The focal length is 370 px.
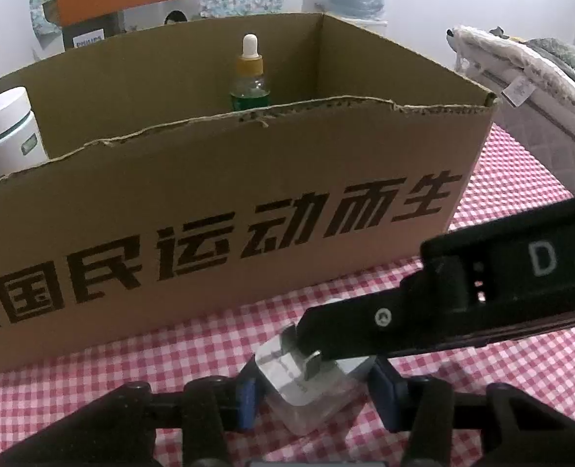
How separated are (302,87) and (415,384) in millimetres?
310

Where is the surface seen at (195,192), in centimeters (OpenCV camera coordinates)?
(-3.4, -1.6, 13.2)

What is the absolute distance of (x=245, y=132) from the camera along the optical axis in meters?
0.122

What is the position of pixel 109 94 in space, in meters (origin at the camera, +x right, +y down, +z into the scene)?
(-0.158, -0.126, 0.279)

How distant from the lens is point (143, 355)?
0.562ft

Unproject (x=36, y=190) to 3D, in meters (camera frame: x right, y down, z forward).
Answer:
(-0.087, -0.018, 0.104)

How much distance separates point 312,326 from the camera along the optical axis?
113 millimetres

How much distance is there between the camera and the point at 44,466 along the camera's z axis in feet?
0.160

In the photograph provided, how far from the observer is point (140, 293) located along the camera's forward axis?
15.7 centimetres

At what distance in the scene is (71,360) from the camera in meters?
0.166

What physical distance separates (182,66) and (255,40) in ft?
0.243

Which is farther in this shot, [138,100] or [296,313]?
[138,100]

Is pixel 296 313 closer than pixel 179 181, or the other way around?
pixel 179 181

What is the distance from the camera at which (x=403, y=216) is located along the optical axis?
7.42 inches

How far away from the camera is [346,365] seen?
117 millimetres

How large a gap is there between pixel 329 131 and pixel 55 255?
117mm

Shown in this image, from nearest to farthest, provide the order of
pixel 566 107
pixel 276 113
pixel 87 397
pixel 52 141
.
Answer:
pixel 276 113
pixel 87 397
pixel 52 141
pixel 566 107

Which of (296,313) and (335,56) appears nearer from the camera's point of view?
(296,313)

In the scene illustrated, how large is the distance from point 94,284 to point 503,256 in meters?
0.151

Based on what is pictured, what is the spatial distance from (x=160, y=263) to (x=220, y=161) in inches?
2.14

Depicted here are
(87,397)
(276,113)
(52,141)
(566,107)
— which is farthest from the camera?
(566,107)

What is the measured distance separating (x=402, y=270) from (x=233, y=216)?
11.8cm

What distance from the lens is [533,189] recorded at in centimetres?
29.8
